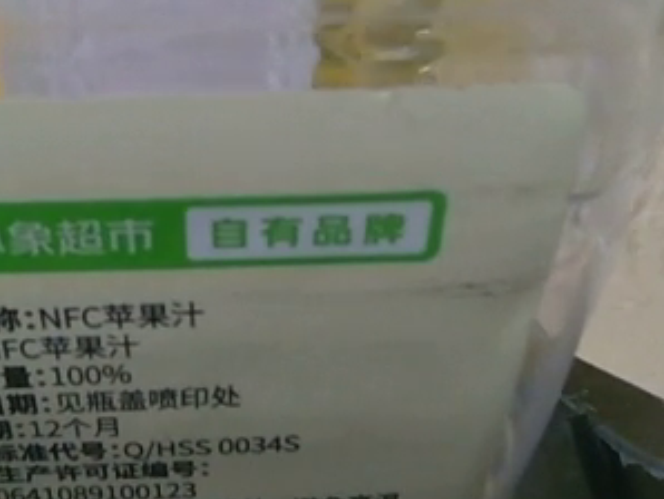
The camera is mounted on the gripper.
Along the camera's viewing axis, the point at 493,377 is 7.1 cm out.
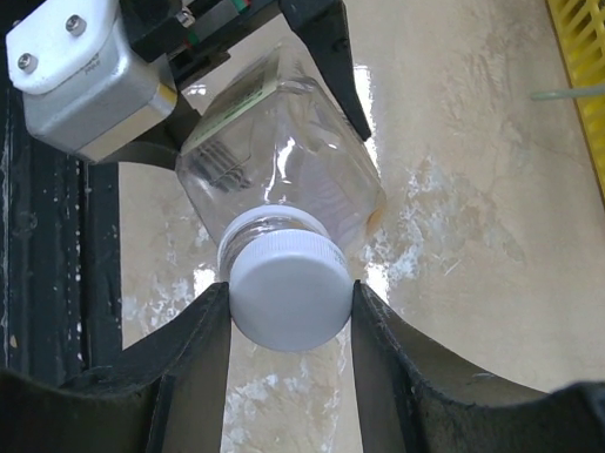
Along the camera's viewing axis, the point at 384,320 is 11.0 cm out.
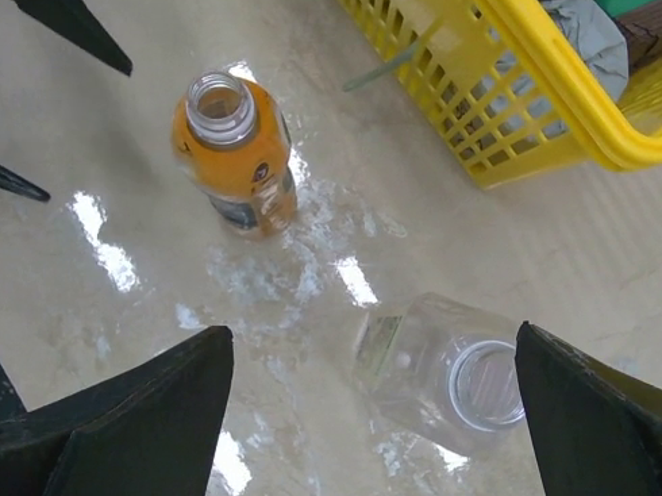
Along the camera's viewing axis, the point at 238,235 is 45.5 cm out.
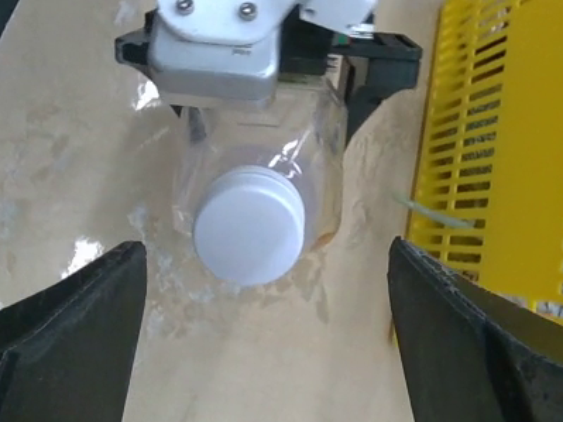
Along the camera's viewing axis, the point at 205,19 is 17.3 cm out.
